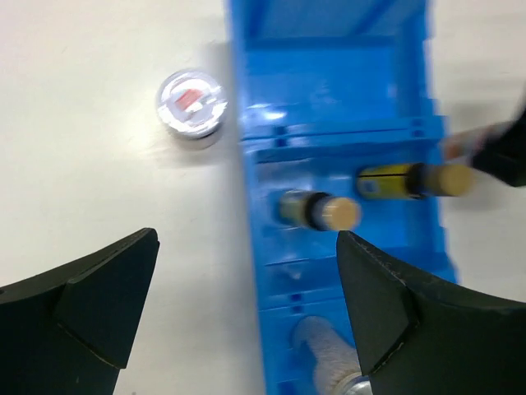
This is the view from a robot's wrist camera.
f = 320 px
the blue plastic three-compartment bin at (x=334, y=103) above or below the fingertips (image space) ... Above.
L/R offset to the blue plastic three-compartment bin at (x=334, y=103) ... 10.2cm right.
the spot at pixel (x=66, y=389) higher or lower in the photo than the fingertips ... Lower.
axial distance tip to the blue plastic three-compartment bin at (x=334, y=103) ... 27.1cm.
